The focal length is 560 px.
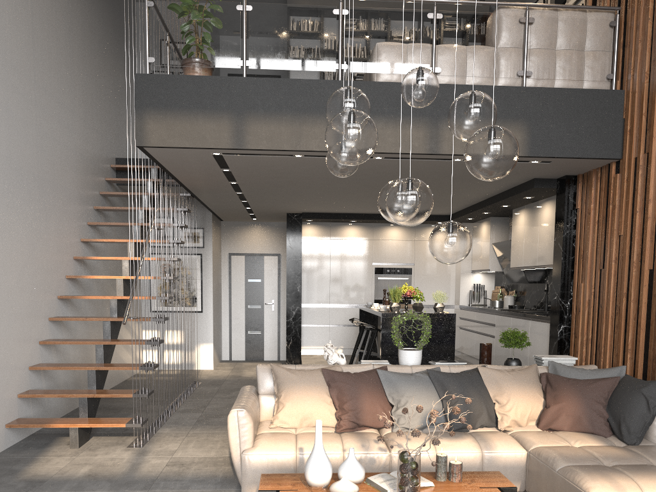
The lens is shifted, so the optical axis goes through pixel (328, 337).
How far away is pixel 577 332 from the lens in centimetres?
581

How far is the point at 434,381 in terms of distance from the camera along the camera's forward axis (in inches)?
176

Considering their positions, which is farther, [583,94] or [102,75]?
[102,75]

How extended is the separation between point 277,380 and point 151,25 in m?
3.22

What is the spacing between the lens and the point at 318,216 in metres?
9.17

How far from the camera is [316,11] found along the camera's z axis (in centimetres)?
487

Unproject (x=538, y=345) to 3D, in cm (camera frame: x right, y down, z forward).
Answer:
(245, 10, 654)

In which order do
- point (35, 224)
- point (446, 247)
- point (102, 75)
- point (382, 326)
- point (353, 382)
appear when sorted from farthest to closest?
1. point (102, 75)
2. point (382, 326)
3. point (35, 224)
4. point (353, 382)
5. point (446, 247)

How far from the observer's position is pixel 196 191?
715cm

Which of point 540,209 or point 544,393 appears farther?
point 540,209

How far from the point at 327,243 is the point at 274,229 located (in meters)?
1.46

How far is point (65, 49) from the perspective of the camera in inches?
244

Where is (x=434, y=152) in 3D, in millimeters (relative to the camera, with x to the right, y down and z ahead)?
(939, -1639, 4965)

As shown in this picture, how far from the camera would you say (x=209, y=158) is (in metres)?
5.26

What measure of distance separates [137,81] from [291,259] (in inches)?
188

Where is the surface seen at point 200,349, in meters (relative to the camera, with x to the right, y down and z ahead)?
(-2.17, 0.21, 9.58)

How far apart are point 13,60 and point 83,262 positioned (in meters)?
2.35

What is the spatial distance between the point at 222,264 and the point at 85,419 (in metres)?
5.88

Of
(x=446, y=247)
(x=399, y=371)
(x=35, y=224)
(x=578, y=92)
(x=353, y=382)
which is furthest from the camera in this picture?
(x=35, y=224)

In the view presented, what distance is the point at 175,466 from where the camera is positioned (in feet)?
15.0

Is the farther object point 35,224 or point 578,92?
point 35,224

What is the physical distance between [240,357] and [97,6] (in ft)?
19.7

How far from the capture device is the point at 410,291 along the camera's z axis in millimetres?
6818
